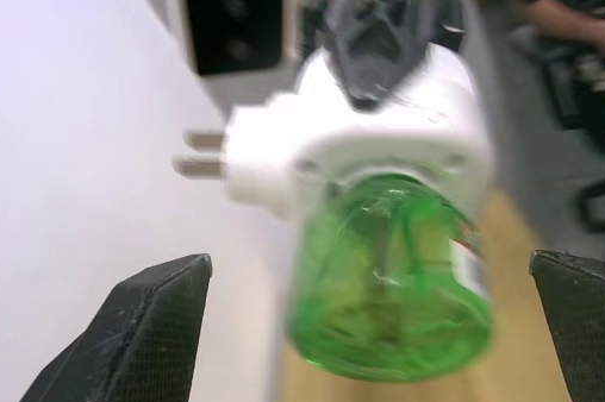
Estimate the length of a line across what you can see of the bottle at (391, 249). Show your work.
Physical size: about 4.7 cm
Edge pixels: (391, 175), (391, 382)
Size in pixels = 382 - 175 = 207 px
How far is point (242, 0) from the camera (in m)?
0.19
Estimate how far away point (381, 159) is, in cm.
11.0
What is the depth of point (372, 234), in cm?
10.1
